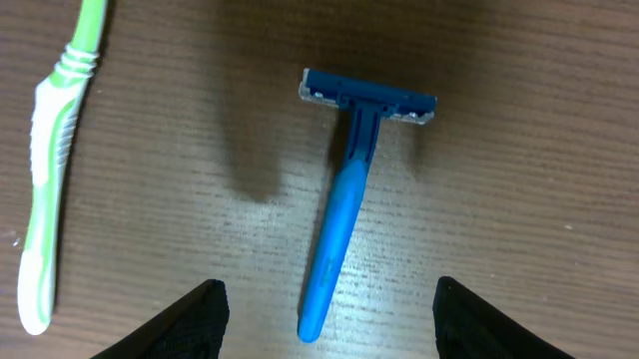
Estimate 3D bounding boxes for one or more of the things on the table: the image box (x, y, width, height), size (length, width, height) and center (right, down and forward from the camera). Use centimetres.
1. blue disposable razor: [299, 69, 137, 274]; [10.7, 4.0, 1.8]; [1.2, 1.8, 11.9] cm

